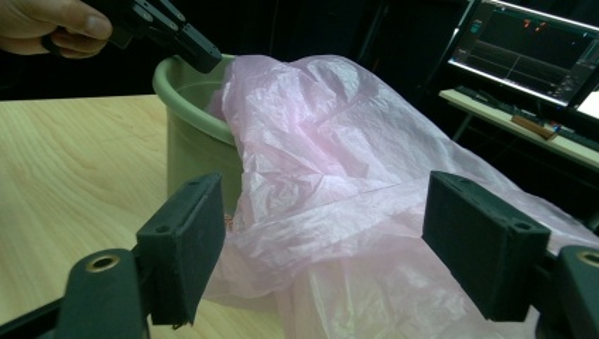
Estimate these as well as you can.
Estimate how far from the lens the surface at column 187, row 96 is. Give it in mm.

312

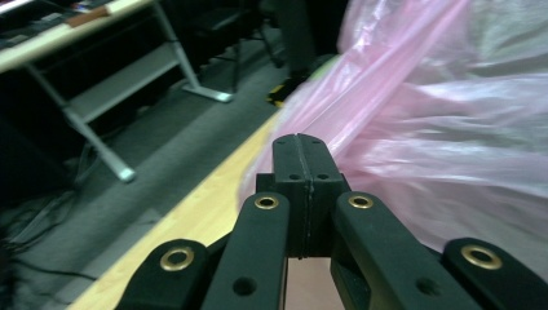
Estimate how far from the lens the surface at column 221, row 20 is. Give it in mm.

1783

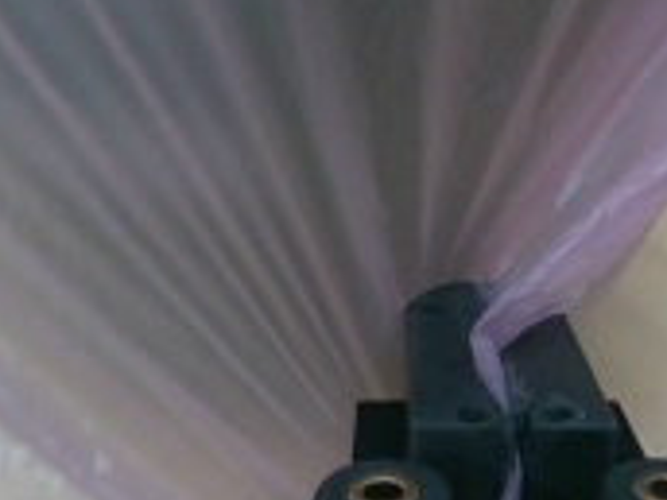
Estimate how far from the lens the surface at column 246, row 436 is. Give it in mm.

173

